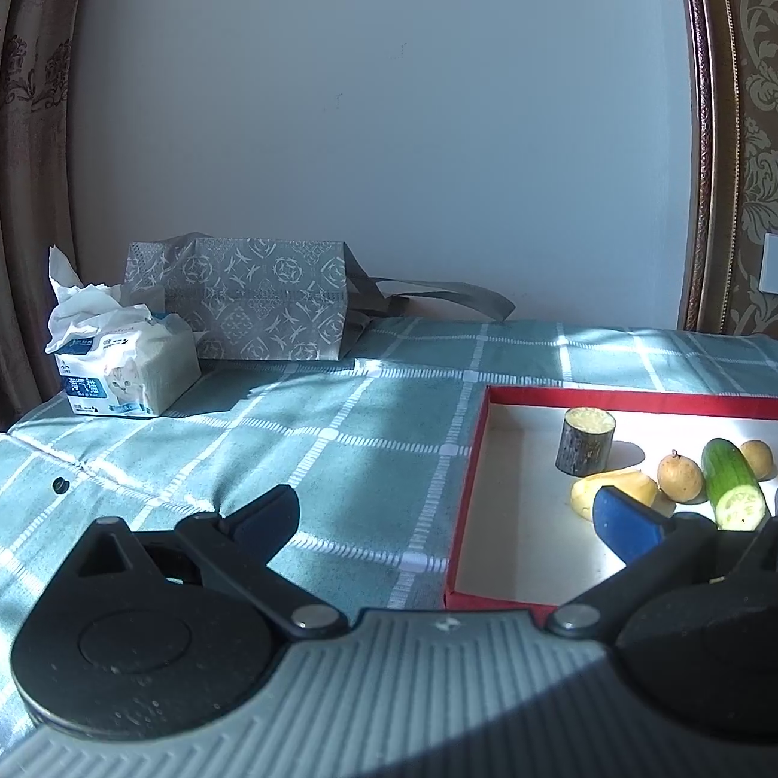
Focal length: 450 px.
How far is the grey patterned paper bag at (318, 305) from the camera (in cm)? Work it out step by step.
Actual span ≈ 11.2 cm
Edges: (315, 359), (322, 242)
Span in the image = sqrt((322 - 315)^2 + (359 - 242)^2) = 117 px
Distance = focal length * actual span / span in the image = 450 * 11.2 / 117 = 43.1 cm
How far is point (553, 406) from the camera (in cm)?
32.1
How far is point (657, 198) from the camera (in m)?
0.577
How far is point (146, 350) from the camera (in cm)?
32.6
